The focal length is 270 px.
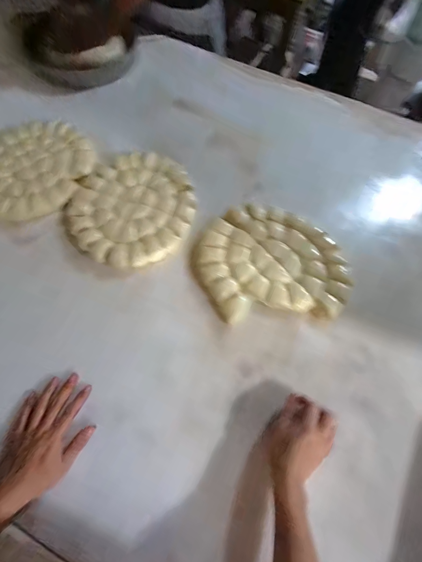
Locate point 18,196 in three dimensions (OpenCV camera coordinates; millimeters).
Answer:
(-407, -178, 580)

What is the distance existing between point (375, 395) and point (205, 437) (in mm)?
298

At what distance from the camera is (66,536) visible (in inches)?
14.96

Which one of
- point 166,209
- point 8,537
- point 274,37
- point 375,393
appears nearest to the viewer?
point 8,537

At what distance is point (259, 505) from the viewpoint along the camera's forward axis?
1.288 feet

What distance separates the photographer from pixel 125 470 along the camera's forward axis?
422mm

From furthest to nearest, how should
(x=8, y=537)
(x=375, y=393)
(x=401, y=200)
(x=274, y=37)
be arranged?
(x=274, y=37) > (x=401, y=200) > (x=375, y=393) > (x=8, y=537)

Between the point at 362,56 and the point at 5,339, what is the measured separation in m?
2.604

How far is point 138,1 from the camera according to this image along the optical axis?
762 mm

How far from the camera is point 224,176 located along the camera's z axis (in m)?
0.746

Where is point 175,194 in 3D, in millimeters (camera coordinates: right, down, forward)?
(-77, -192, 604)

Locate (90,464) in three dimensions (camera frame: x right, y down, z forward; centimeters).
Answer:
(-18.3, 27.9, 41.7)

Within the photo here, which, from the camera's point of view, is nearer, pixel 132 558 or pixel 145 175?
pixel 132 558

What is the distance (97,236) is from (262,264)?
13.08 inches

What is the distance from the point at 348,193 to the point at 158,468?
0.696 m

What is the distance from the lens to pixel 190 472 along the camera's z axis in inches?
16.64

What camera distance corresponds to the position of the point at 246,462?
42.0 centimetres

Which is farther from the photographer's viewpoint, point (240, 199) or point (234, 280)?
point (240, 199)

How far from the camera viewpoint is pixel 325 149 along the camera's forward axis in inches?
26.95

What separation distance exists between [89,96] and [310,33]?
1.985 m

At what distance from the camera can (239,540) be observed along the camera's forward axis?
0.380 m

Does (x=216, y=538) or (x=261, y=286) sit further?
(x=261, y=286)

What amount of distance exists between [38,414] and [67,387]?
51 millimetres
